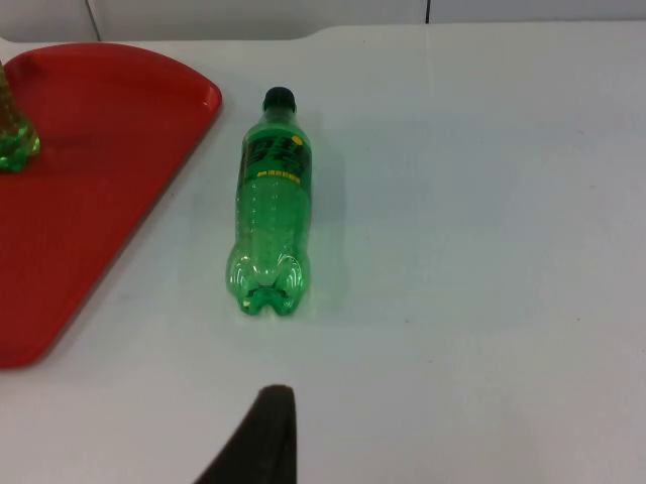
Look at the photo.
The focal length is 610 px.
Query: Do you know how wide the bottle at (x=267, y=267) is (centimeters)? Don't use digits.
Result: Six centimetres
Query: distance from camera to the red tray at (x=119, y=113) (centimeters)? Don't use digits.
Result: Sixty-three centimetres
